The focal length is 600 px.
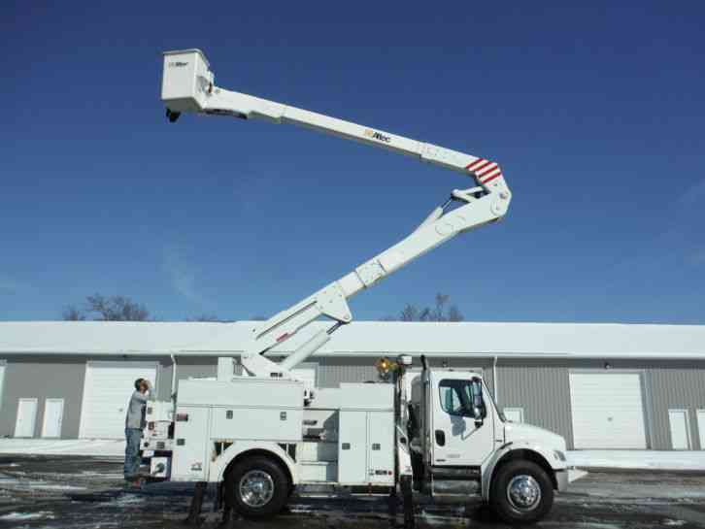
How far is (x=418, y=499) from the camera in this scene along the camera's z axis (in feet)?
37.9

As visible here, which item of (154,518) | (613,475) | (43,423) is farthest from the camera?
(43,423)

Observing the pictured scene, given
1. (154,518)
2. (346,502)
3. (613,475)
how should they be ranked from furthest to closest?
(613,475) → (346,502) → (154,518)

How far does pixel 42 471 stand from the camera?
15398mm

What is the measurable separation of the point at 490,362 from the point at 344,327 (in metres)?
6.54

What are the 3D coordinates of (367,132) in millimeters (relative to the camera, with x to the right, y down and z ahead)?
(286, -2508, 11359)

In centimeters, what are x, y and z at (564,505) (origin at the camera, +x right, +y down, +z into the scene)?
(396, 449, 1116)

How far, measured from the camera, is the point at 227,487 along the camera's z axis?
30.8 ft

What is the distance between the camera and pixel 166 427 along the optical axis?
9797 millimetres

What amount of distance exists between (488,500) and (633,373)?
18283 millimetres

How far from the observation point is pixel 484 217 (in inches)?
446

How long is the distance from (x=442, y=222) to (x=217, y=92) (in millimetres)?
4748

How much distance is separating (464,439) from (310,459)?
252 cm

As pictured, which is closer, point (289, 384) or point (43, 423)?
point (289, 384)

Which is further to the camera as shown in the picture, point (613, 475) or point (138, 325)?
point (138, 325)

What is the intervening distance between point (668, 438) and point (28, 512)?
23643mm

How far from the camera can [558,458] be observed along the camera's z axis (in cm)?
953

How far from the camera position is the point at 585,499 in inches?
470

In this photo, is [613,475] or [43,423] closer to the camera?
[613,475]

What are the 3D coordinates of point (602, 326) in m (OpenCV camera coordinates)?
(11.56, 2.87, 27.66)

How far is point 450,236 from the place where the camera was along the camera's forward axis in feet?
37.1

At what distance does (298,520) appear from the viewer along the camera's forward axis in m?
9.49

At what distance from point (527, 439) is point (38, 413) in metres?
22.9
